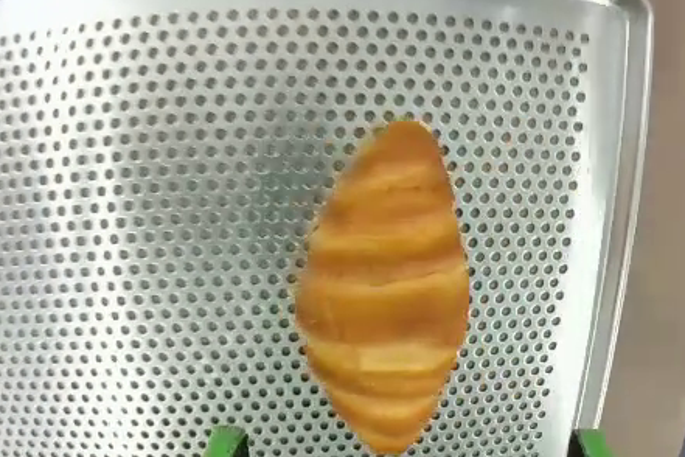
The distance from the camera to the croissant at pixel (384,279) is 21 centimeters.
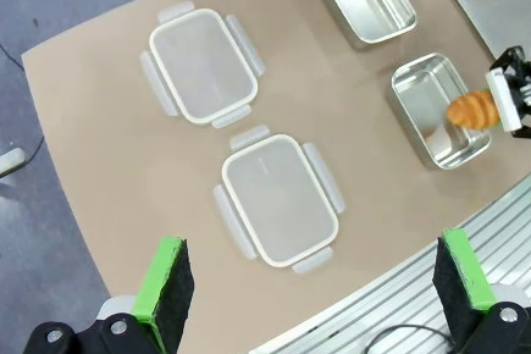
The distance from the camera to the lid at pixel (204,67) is 70 centimeters.
